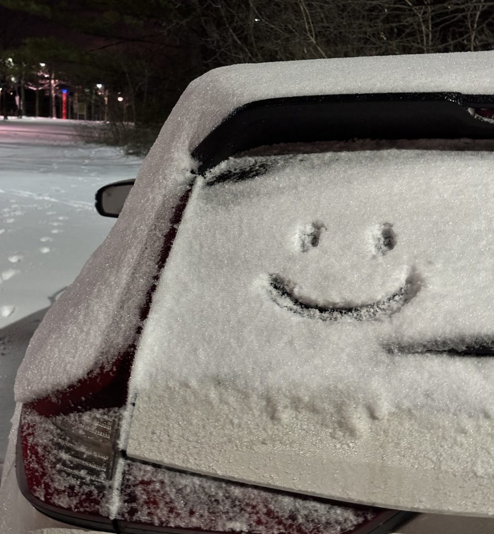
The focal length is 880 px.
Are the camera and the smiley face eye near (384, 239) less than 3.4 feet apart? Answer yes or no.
No
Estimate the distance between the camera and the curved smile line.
~5.2 feet
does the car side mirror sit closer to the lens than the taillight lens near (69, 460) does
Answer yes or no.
No
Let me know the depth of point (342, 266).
~5.3 feet
